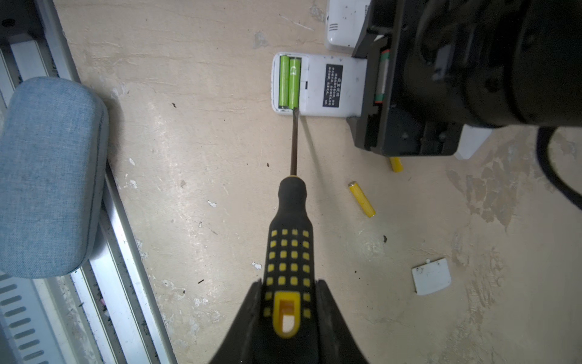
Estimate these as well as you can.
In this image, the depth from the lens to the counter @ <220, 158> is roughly 8.5 inches.
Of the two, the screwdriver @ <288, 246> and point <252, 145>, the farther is point <252, 145>.
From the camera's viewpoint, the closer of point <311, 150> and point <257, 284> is point <257, 284>.
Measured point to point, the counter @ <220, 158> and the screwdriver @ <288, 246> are 6.2 inches apart.
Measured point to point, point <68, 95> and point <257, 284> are 8.6 inches apart.
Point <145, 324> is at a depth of 8.6 inches.
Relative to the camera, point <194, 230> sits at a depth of 8.5 inches.
